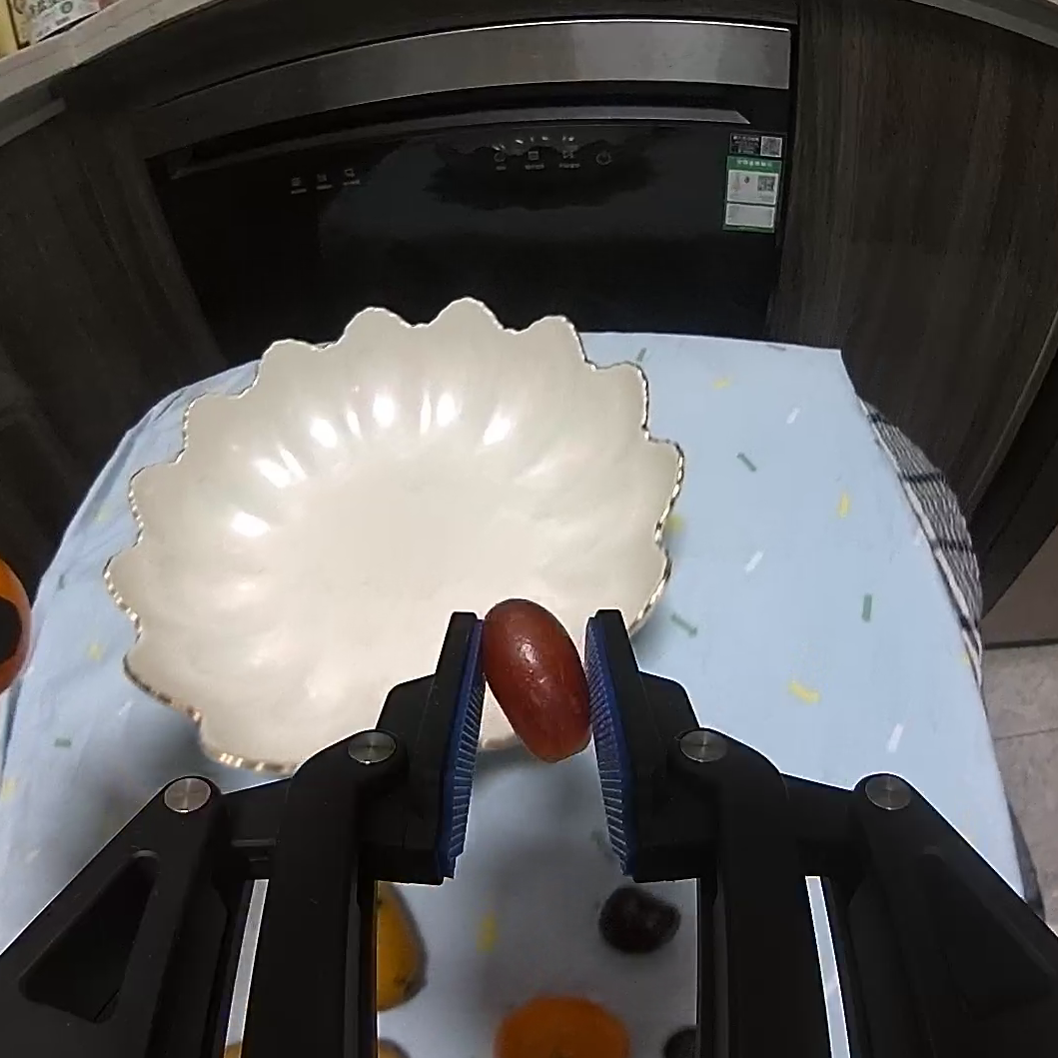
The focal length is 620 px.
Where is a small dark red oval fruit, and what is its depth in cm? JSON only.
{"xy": [532, 665], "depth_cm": 11.1}
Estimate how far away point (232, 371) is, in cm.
46.5
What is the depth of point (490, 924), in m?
0.19
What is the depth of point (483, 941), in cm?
18.9
